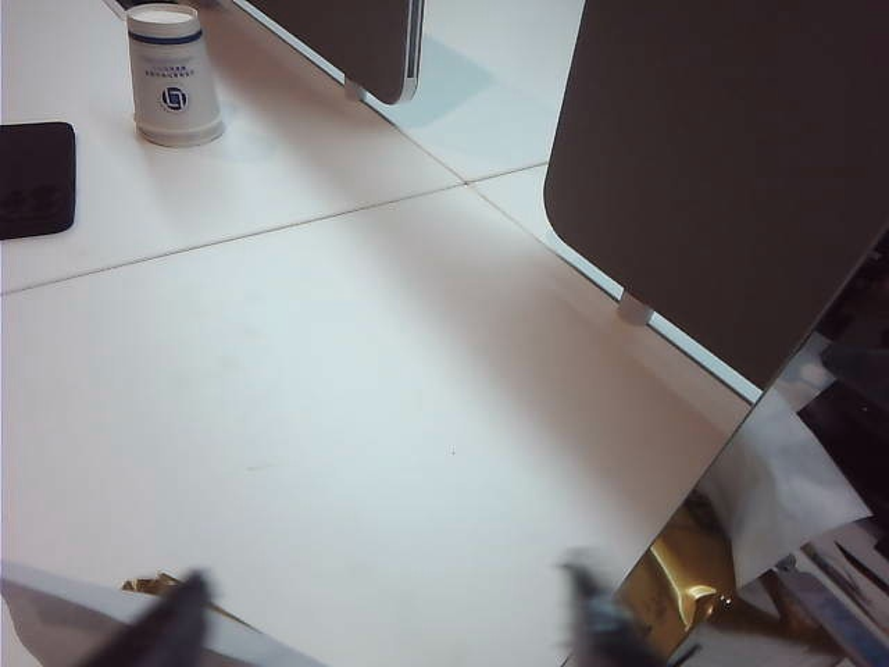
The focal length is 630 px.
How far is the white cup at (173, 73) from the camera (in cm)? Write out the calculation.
Real size ≈ 6.1 cm
Endpoints: (132, 83), (208, 66)
Size in the image = √((208 - 132)² + (83 - 66)²) = 78 px
Depth = focal length × real size / size in the image = 630 × 6.1 / 78 = 49.3 cm
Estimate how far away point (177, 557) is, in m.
0.270
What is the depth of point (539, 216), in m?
0.515
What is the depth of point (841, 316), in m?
0.152
